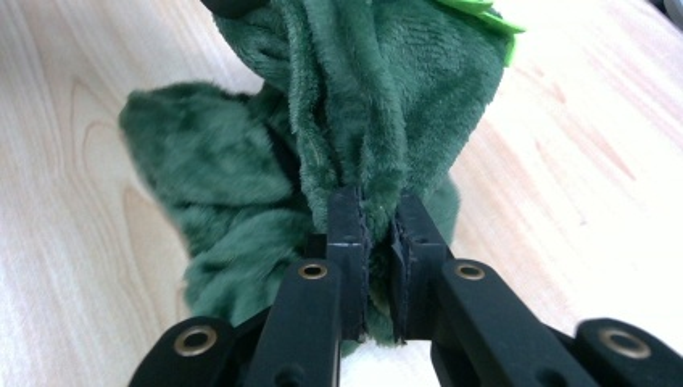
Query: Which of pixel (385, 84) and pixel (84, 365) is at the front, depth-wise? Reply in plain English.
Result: Pixel (385, 84) is nearer the lens.
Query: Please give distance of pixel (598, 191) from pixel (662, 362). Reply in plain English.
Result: Roughly 0.218 m in a straight line.
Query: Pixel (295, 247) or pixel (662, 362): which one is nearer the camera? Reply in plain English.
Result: Pixel (662, 362) is closer to the camera.
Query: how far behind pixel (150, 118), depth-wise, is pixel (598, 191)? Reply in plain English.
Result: 0.069 m.
